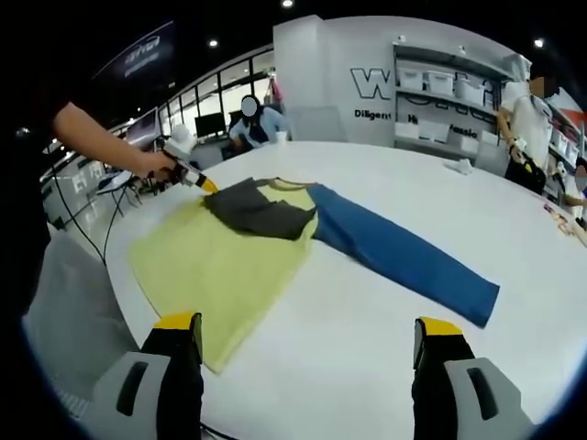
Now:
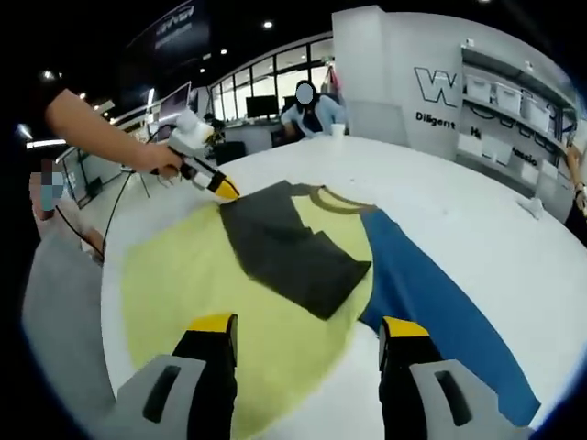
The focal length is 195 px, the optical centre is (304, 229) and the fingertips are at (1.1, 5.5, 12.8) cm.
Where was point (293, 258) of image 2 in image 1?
[265, 217]
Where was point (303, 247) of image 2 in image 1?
[270, 210]
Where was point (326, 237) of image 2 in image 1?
[284, 202]
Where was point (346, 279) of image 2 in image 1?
[301, 219]
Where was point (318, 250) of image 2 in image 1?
[281, 209]
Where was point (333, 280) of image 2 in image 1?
[294, 221]
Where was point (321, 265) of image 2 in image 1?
[284, 216]
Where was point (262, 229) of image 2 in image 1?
[241, 205]
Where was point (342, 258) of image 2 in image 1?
[297, 210]
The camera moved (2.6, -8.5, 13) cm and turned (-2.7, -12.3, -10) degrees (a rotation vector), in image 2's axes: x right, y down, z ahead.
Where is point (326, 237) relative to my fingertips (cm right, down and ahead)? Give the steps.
In image 1: (284, 202)
Lens distortion: small
With the camera's turn undone = (284, 202) rotated by (2.7, 12.3, 10) degrees = (332, 193)
Parallax in y = 193 - 237 = -44 px
Pixels from centre = 193 - 229 = -36 px
Depth = (focal length × move down - pixels from centre × move ahead) / parallax = (195 × (-8.5) - (-36) × 13) / (-44) = (-1657.5 - (-468)) / (-44) = -1189.5 / (-44) = 27.0 cm
Right of the camera = (x - centre x) × depth / focal length = (326 - 304) × 27.0 / 195 = 3.0 cm
Down from the camera = (y - centre y) × depth / focal length = (237 - 229) × 27.0 / 195 = 1.1 cm
From the fingertips = (right, down, depth) - fingertips = (3.0, 1.1, 27.0) - (1.1, 5.5, 12.8) = (1.9, -4.4, 14.2) cm
Would the fingertips close on that exact spot? no
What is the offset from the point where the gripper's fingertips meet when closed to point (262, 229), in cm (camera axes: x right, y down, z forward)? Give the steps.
In image 1: (241, 205)
Lens distortion: small
With the camera's turn undone = (241, 205) rotated by (2.7, 12.3, 10) degrees = (290, 190)
Parallax in y = 190 - 229 = -39 px
Pixels from centre = 190 - 229 = -39 px
Depth = (focal length × move down - pixels from centre × move ahead) / parallax = (195 × (-8.5) - (-39) × 13) / (-39) = (-1657.5 - (-507)) / (-39) = -1150.5 / (-39) = 29.5 cm
Right of the camera = (x - centre x) × depth / focal length = (262 - 304) × 29.5 / 195 = -6.4 cm
Down from the camera = (y - centre y) × depth / focal length = (229 - 229) × 29.5 / 195 = 0.0 cm
From the fingertips = (right, down, depth) - fingertips = (-6.4, 0.0, 29.5) - (1.1, 5.5, 12.8) = (-7.5, -5.5, 16.7) cm
Would the fingertips close on that exact spot? no
